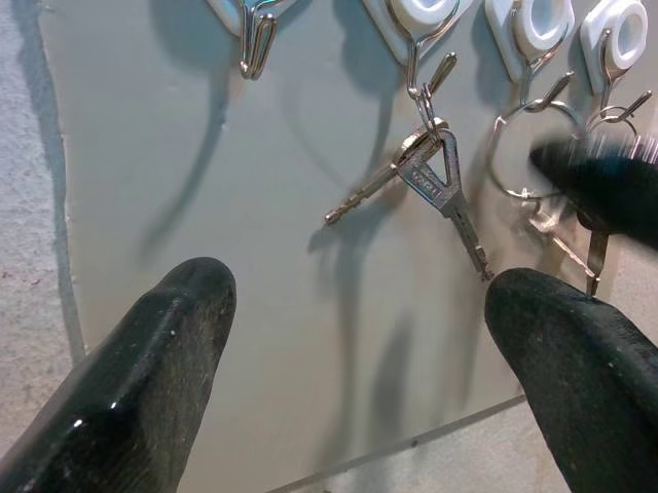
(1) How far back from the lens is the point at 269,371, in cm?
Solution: about 16.3 cm
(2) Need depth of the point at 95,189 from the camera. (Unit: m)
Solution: about 0.119 m
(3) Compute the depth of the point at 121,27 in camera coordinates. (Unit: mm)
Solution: about 111 mm
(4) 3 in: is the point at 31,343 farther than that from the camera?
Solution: yes
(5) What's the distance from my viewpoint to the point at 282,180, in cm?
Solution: about 14.3 cm
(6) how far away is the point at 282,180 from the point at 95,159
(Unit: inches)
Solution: about 2.2 in
